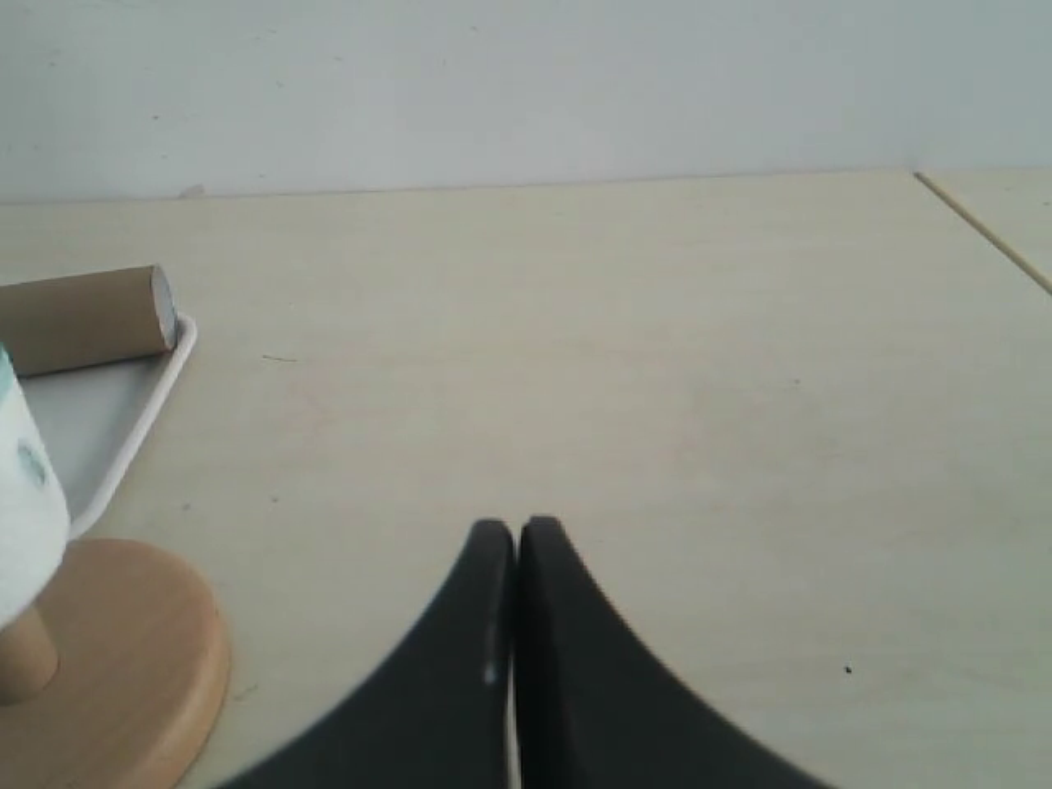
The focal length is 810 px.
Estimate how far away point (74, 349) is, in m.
0.439
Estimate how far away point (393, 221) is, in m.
0.613
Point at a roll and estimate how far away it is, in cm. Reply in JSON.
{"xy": [35, 516], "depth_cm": 19.9}
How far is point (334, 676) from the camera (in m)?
0.293
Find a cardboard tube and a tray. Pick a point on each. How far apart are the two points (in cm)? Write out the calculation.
Cardboard tube: at (107, 316), depth: about 43.7 cm
Tray: at (92, 411), depth: about 42.6 cm
Gap across the image: about 5.0 cm
Depth gap = 43.7 - 42.6 = 1.1 cm
Total distance = sqrt(gap across the image^2 + depth gap^2) = sqrt(5.0^2 + 1.1^2) = 5.1 cm
